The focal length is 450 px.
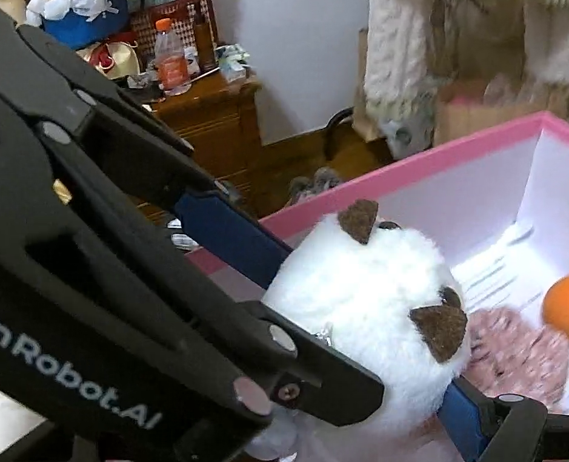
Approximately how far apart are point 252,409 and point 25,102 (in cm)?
8.2

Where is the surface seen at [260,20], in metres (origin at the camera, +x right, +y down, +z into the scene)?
(-0.087, -0.631, 1.247)

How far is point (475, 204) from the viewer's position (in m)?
0.27

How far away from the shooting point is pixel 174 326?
0.07 m

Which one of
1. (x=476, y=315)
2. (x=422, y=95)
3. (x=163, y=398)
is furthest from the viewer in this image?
(x=422, y=95)

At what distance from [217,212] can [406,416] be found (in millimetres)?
92

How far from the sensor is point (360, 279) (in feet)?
0.41

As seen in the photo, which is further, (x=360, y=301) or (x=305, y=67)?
(x=305, y=67)

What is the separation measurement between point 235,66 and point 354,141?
0.71 m

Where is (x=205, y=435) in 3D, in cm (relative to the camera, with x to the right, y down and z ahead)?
(-1.2, 2.9, 6.0)

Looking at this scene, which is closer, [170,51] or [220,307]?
[220,307]

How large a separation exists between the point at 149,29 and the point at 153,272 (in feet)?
3.63

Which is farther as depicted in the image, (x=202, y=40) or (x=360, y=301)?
(x=202, y=40)

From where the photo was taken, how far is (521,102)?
876mm

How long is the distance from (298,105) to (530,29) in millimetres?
796

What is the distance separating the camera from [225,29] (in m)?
1.22

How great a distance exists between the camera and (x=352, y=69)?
1443mm

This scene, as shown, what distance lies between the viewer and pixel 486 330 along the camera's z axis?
229 mm

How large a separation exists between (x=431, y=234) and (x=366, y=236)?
0.472 ft

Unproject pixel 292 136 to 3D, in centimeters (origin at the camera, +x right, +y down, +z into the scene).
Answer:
(2.3, -32.7, 154.2)

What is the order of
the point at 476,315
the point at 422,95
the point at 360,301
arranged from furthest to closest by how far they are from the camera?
1. the point at 422,95
2. the point at 476,315
3. the point at 360,301

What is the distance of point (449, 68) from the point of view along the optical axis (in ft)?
4.14

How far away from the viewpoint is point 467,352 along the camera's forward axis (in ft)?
0.42
